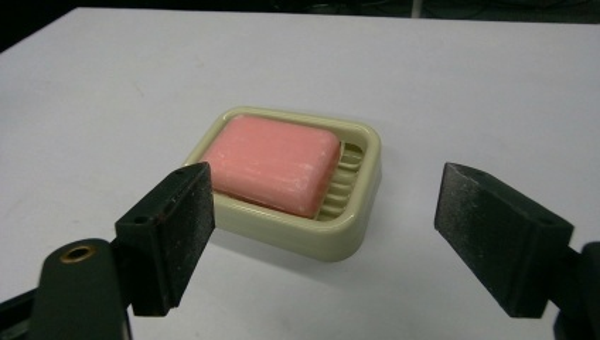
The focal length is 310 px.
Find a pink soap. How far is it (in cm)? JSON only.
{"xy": [272, 163], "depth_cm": 17.8}
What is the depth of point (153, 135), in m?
0.282
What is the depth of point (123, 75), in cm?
36.0
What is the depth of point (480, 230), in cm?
8.0
